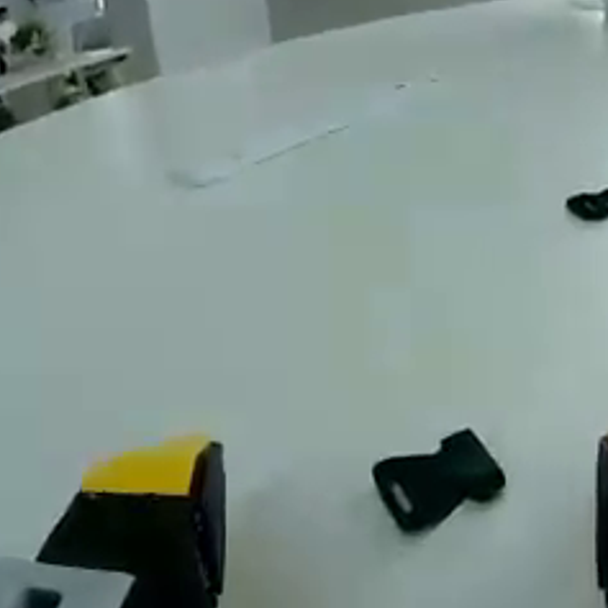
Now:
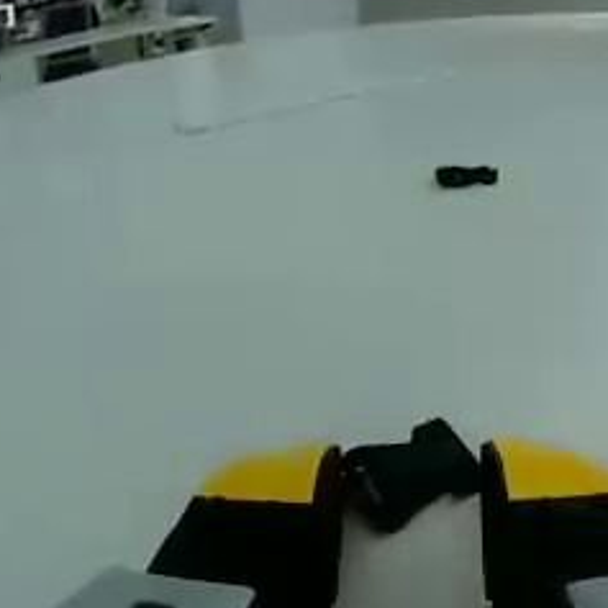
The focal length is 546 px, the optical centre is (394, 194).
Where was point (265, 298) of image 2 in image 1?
[501, 424]
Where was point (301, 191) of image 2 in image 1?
[414, 253]
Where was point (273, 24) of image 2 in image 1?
[191, 49]
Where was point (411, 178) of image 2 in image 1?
[530, 216]
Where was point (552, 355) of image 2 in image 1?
out of view
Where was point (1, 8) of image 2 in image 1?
out of view
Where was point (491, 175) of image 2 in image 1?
out of view
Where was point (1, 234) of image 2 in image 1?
[11, 378]
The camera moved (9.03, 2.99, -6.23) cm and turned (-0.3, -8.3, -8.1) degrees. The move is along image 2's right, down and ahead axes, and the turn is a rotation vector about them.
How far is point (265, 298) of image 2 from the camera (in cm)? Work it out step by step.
In image 1: (501, 424)
Lens distortion: too large to triangulate
Depth: about 20.1 cm
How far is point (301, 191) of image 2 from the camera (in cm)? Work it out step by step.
In image 1: (414, 253)
Lens distortion: small
With the camera's turn undone = (414, 253) rotated by (0.3, 8.3, 8.1) degrees = (485, 259)
Shift in x = 485 - 301 = 184 px
Pixels from centre = 485 - 394 = 91 px
Depth = (focal length * move right - pixels from centre * move ahead) / shift = (546 * 9.03 - 91 * (-6.23)) / 184 = (4930.38 - (-566.93)) / 184 = 5497.31 / 184 = 29.9 cm
